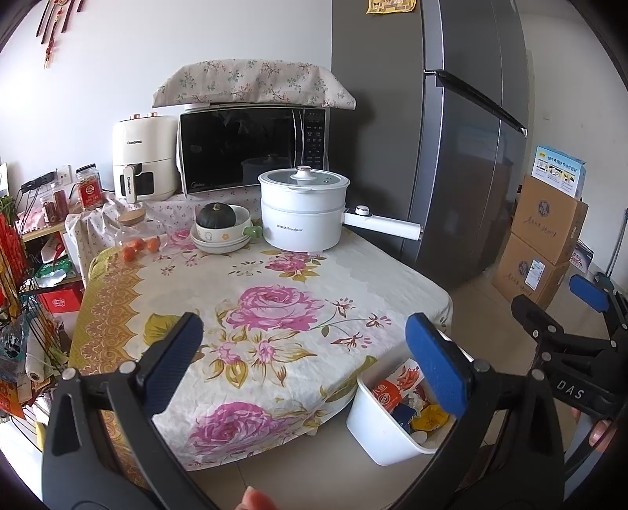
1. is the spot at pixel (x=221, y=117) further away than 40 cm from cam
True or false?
true
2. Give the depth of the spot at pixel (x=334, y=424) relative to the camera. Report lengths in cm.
Close to 47.8 cm.
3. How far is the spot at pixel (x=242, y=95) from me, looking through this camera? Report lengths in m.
Depth: 0.552 m.
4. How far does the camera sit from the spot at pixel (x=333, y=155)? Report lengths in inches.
Close to 40.2 in.
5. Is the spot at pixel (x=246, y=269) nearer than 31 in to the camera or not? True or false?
true
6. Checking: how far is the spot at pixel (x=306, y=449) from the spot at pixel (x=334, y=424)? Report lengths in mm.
I'd say 96 mm.
